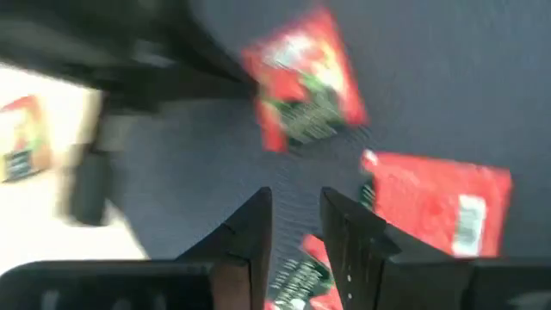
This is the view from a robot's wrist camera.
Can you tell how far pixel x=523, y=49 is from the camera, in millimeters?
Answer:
Relative to the camera, pixel x=523, y=49 sits at a depth of 149 millimeters.
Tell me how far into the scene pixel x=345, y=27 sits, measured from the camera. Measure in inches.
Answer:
Pixel x=345, y=27 sits 7.0 inches from the camera.
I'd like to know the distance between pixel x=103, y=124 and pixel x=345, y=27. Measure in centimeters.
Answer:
Taking depth into account, pixel x=103, y=124 and pixel x=345, y=27 are 15.5 centimeters apart.
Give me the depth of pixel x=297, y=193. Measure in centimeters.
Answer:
The camera sees pixel x=297, y=193 at a depth of 18.5 centimeters.
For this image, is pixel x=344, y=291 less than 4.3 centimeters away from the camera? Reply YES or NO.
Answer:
NO.
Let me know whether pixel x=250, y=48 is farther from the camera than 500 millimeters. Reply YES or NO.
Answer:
NO.
